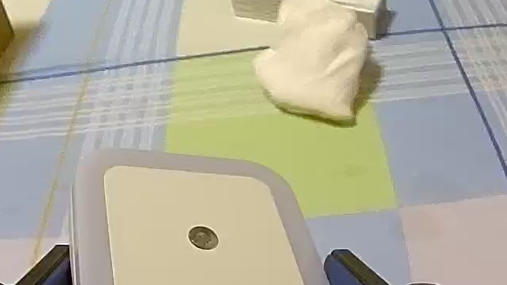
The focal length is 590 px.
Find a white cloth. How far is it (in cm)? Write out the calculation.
Pixel: (311, 73)
Edges: (299, 113), (323, 0)
Size in the image = √((323 − 299)² + (113 − 0)²) = 116 px
Actual size ≈ 8.4 cm
Distance = focal length × actual size / size in the image = 590 × 8.4 / 116 = 42.7 cm
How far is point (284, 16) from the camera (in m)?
0.445
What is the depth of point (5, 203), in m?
0.399
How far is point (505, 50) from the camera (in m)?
0.428
